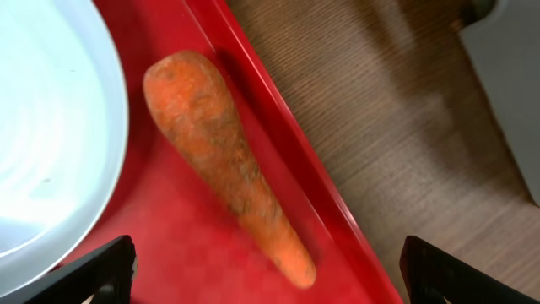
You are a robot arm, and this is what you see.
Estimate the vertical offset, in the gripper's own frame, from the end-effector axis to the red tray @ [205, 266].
6.0 cm down
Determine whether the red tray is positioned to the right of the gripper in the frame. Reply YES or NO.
NO
